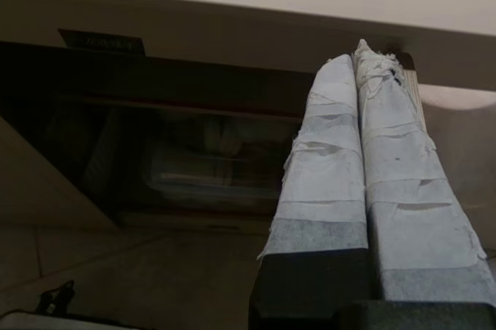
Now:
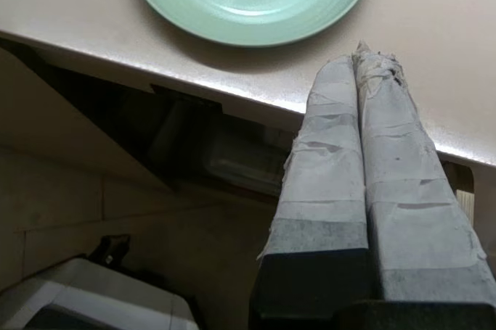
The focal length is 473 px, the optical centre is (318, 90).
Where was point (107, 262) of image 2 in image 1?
[50, 311]
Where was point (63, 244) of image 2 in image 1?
out of view
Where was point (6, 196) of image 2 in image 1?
out of view
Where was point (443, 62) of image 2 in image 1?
out of view
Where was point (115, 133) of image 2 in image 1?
[33, 136]
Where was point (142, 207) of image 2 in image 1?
[84, 253]
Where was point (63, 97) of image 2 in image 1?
out of view
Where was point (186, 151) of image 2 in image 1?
[124, 178]
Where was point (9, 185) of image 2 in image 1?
out of view
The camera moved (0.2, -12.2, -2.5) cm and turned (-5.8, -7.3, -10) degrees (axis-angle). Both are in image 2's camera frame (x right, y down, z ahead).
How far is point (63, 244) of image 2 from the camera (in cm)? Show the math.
Same point in image 1: out of view, so can't triangulate
Estimated depth ≈ 117.3 cm
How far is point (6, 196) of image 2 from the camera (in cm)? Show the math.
Same point in image 1: out of view, so can't triangulate
Estimated depth ≈ 120.2 cm
